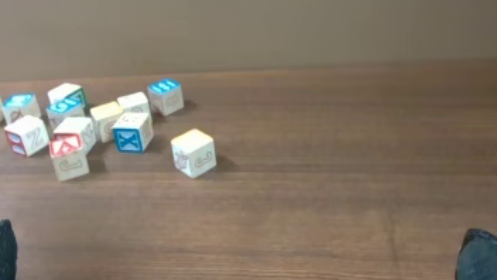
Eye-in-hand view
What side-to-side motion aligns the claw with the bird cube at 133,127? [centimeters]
10.6 left
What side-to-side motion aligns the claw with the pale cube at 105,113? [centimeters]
14.3 left
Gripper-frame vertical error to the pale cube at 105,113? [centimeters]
16.1 down
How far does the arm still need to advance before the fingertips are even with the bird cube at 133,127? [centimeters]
32.4
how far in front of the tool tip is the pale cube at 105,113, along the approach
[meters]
0.355
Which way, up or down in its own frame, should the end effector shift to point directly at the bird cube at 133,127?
down
